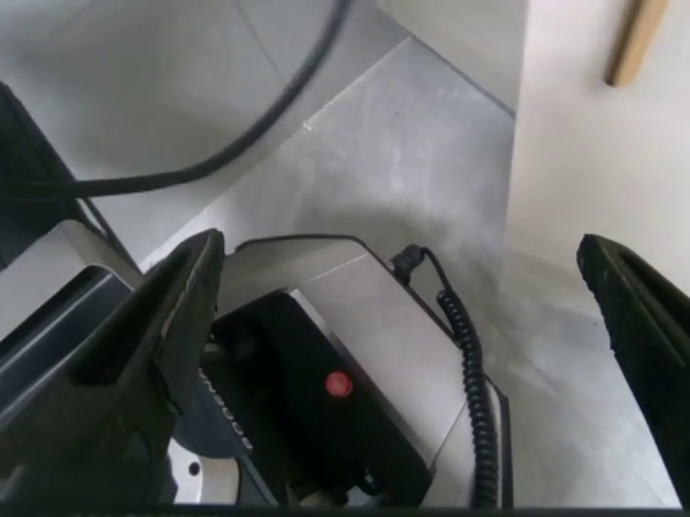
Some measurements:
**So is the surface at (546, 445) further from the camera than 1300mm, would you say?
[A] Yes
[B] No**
B

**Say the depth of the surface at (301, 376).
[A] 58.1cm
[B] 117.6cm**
A

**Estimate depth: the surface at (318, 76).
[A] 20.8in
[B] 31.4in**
B

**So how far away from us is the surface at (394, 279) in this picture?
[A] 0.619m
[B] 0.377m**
A

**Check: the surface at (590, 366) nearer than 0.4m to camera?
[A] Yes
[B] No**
B

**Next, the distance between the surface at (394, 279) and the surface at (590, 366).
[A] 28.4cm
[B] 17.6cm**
A

